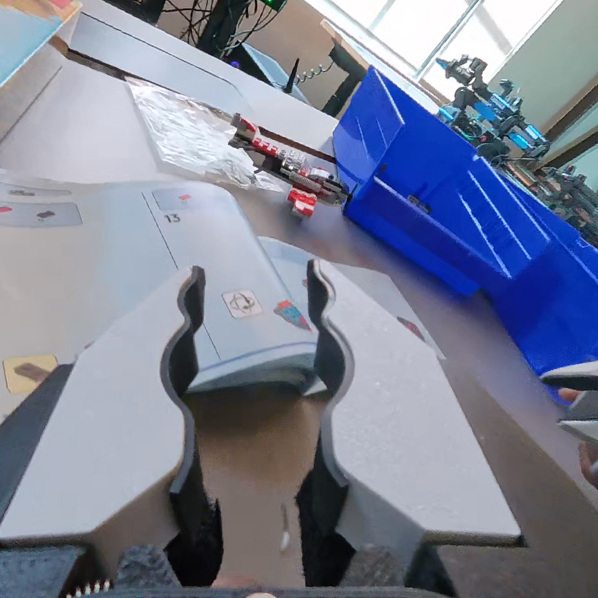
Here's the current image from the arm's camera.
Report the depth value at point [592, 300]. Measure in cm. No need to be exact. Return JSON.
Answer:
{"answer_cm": 49}
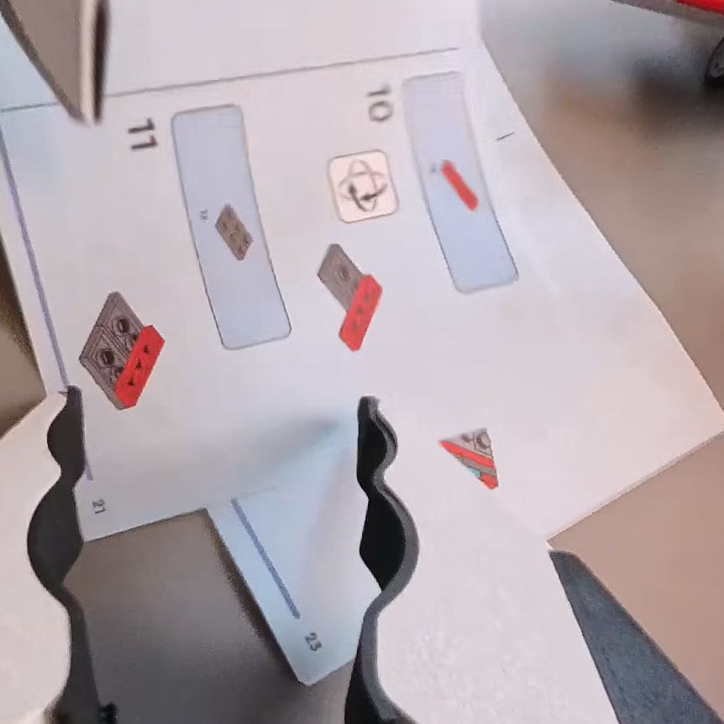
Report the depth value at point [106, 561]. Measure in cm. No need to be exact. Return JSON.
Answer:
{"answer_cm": 13}
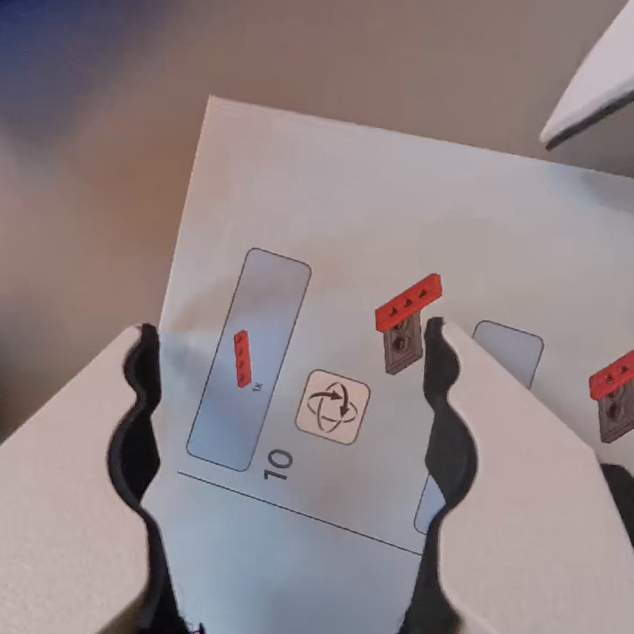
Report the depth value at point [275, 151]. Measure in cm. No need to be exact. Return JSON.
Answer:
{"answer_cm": 16}
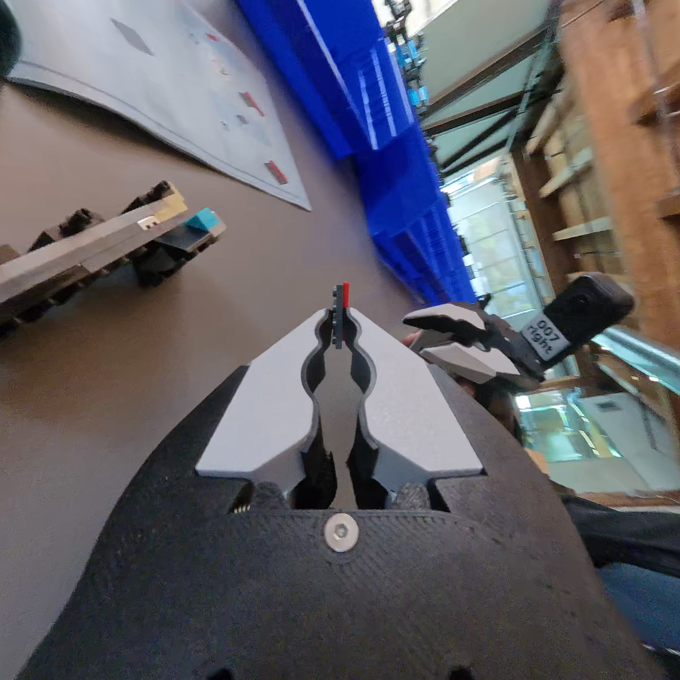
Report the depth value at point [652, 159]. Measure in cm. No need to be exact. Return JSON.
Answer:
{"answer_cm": 356}
